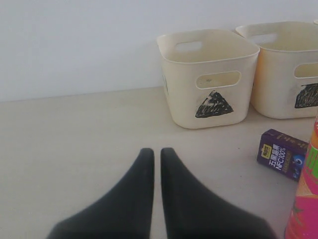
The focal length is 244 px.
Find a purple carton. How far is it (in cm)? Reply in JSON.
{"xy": [282, 155], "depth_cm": 34.9}
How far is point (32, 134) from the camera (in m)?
0.513
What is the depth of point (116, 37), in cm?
61.6
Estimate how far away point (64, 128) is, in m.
0.528
